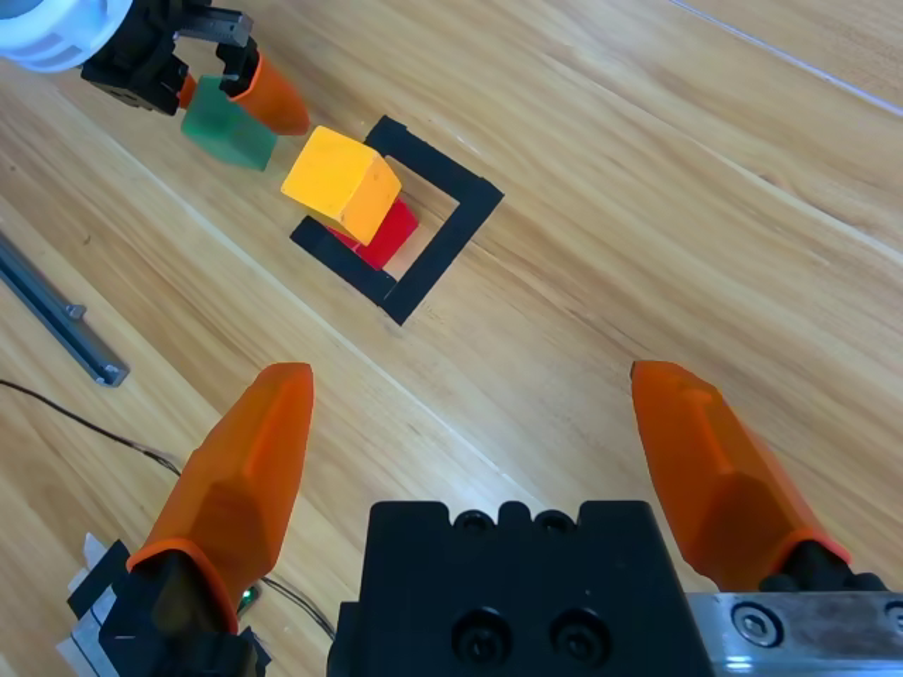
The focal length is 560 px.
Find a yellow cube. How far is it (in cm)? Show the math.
Position in the image: (339, 184)
Opposite edges: (297, 156), (389, 210)
Span in the image = sqrt((389 - 297)^2 + (210 - 156)^2) = 107 px
Physical span: about 5.4 cm
Depth = focal length * physical span / span in the image = 560 * 5.4 / 107 = 28.3 cm
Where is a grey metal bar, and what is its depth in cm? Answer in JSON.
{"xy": [57, 318], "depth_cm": 38.5}
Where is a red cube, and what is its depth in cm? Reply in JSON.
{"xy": [384, 233], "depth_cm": 32.2}
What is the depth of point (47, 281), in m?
0.411
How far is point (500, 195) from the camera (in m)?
0.338
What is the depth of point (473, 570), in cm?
7.3
